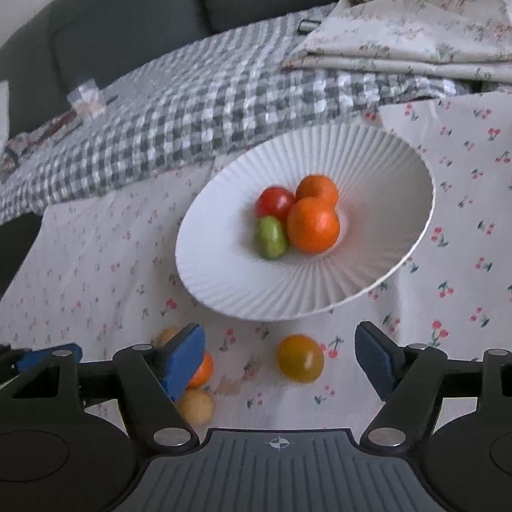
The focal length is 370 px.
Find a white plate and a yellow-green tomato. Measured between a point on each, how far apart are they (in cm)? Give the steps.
White plate: at (378, 275), depth ≈ 21.0 cm
Yellow-green tomato: at (300, 358), depth ≈ 21.1 cm
Offset in the image plane ≈ 6.7 cm
Depth offset = 21.1 − 21.0 = 0.1 cm
Distance = √(offset in the image plane² + depth offset²) = √(6.7² + 0.1²) = 6.7 cm
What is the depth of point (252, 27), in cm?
72.4
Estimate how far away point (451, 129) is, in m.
0.315
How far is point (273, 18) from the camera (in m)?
0.730
